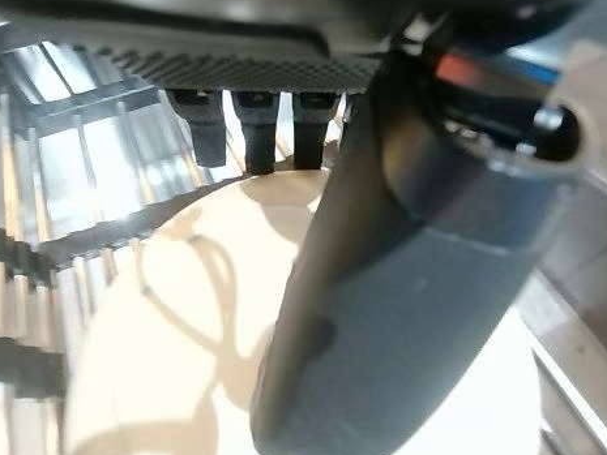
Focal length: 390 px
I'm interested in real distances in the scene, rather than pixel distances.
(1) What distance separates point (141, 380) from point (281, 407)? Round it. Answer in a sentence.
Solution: Point (281, 407) lies at a distance from point (141, 380) of about 0.07 m.
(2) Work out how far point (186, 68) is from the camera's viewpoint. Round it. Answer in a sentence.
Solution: Relative to the camera, point (186, 68) sits at a depth of 0.07 m.
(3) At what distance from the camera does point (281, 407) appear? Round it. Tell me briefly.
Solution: The camera sees point (281, 407) at a depth of 0.09 m.
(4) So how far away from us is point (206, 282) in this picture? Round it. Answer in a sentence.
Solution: As far as I can tell, point (206, 282) is 0.15 m from the camera.
